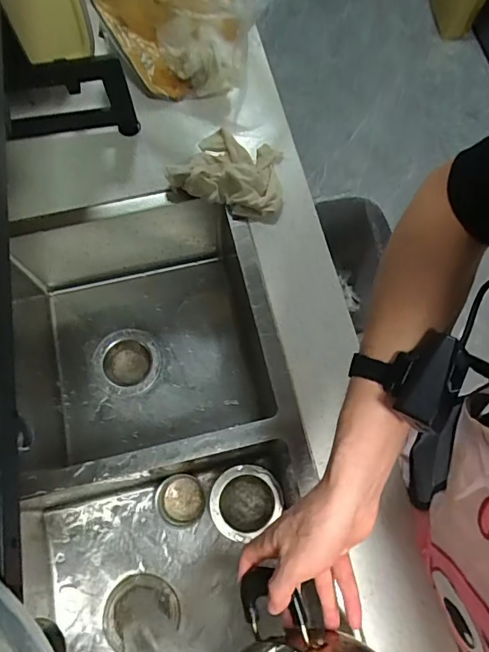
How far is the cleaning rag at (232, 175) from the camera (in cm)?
68.1
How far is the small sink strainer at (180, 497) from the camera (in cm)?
73.7
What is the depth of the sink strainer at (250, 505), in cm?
72.9
